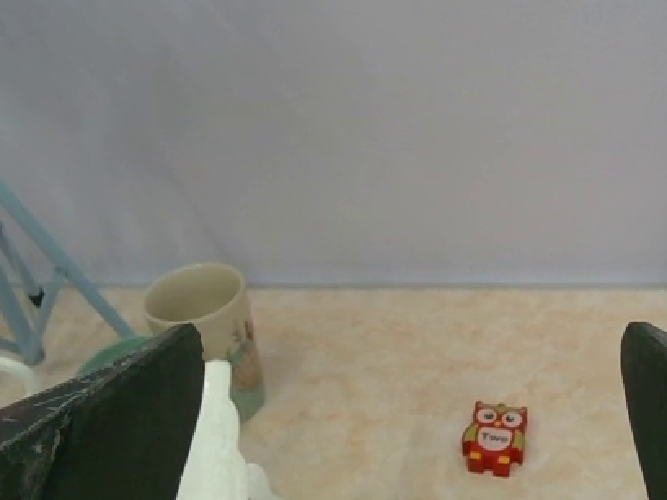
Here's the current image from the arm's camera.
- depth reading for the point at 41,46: 817 mm
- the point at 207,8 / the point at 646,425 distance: 710 mm
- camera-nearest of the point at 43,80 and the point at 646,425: the point at 646,425
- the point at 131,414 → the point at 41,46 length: 800 mm
